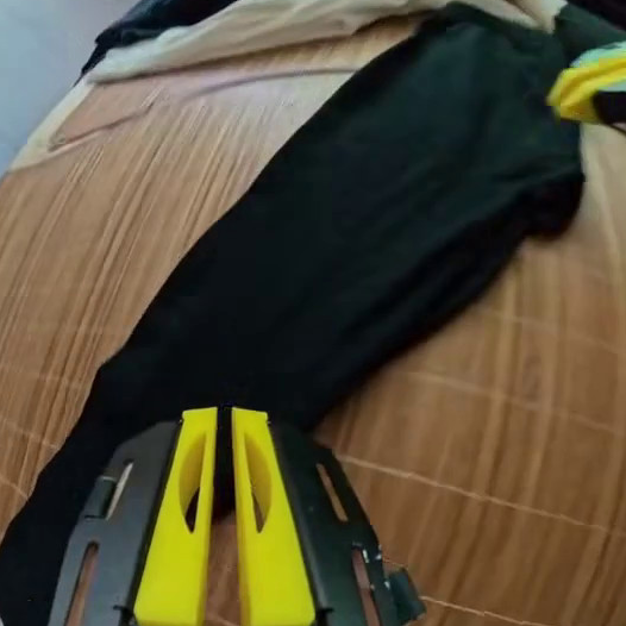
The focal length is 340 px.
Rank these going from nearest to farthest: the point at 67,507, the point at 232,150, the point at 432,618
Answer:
1. the point at 432,618
2. the point at 67,507
3. the point at 232,150

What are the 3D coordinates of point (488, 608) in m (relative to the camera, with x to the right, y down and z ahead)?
(0.145, 0.191, 0.166)

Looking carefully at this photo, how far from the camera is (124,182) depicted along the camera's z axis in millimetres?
493

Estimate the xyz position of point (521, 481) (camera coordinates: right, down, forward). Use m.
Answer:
(0.161, 0.106, 0.206)

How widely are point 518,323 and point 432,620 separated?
23.6 centimetres

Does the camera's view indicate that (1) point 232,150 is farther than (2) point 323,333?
Yes

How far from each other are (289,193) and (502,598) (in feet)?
1.309

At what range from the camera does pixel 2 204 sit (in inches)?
27.25

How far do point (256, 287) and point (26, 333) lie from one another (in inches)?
15.85

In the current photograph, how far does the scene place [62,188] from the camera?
1.869 feet

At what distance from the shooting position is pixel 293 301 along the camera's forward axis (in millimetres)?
297

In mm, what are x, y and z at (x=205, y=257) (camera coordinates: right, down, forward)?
(-108, -61, 343)

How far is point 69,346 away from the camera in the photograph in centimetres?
36.5

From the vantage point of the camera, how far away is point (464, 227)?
287 millimetres

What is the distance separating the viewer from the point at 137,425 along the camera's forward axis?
0.275 m

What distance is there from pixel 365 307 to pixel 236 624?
0.284m

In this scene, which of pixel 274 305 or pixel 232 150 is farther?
pixel 232 150

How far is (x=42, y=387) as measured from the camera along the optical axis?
35.0 centimetres

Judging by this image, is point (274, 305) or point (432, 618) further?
point (274, 305)

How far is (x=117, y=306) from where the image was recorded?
37.0cm

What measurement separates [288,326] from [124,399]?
0.582ft

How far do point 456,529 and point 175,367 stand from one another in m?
0.273

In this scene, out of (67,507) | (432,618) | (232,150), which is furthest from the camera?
(232,150)
